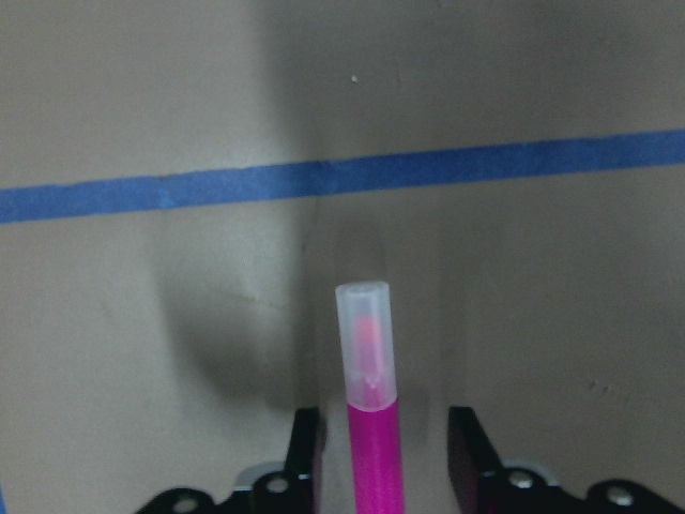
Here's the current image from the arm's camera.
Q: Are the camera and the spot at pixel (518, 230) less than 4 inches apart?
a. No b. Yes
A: a. No
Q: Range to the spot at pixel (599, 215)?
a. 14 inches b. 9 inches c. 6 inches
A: c. 6 inches
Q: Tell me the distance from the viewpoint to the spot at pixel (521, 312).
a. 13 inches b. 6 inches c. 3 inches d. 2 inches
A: b. 6 inches
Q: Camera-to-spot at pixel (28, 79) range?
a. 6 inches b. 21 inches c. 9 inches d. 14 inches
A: a. 6 inches
